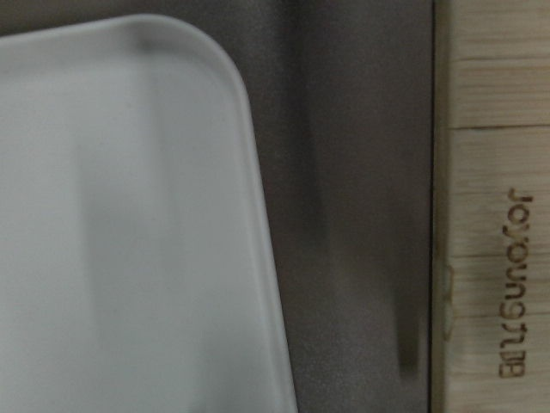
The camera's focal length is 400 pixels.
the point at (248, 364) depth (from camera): 0.164 metres
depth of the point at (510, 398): 0.149 metres
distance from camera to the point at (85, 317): 0.161 metres
